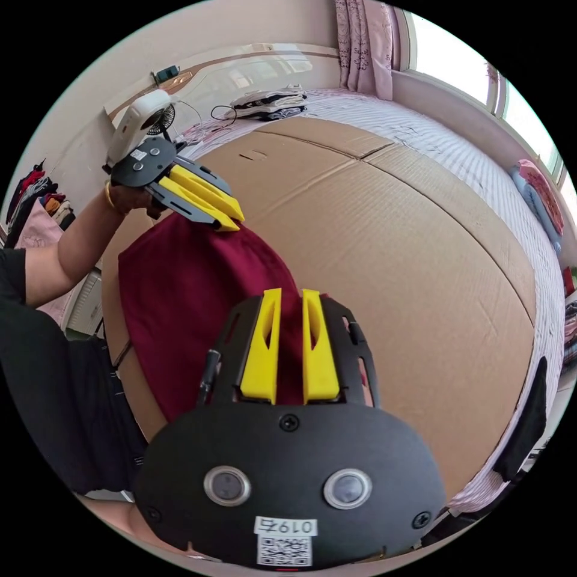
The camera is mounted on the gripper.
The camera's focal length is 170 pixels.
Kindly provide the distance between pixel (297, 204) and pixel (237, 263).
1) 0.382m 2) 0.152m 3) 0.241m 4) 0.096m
3

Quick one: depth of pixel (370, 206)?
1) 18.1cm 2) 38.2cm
2

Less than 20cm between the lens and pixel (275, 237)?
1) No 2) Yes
1

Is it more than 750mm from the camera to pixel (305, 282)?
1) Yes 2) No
2

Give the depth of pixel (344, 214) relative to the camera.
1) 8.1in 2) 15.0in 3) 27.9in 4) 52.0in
2

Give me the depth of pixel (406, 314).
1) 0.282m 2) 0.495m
1

